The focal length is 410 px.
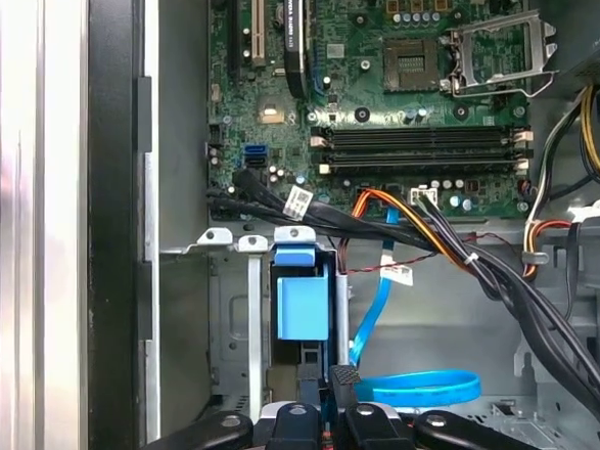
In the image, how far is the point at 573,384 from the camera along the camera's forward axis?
0.634 ft

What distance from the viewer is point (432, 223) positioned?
0.858 feet

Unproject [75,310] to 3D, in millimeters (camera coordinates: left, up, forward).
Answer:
(191, -73, 341)

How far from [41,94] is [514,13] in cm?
39.4

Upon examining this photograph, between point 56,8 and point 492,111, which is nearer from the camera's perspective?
point 492,111

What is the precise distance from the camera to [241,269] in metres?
0.33

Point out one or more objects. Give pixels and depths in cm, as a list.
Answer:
- motherboard (382, 80): 31.3 cm

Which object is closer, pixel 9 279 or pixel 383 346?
pixel 383 346

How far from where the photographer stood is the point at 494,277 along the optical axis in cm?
24.4

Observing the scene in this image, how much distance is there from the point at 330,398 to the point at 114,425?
0.282ft

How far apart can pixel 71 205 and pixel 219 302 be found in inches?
6.07

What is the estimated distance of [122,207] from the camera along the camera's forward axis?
6.29 inches

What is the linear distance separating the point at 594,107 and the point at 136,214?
13.41 inches

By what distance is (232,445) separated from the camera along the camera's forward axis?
98 millimetres

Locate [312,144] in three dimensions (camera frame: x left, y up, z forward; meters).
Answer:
(-0.009, 0.058, 0.295)

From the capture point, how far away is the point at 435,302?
0.32 meters

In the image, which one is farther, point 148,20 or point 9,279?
point 9,279

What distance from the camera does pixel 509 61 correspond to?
304mm
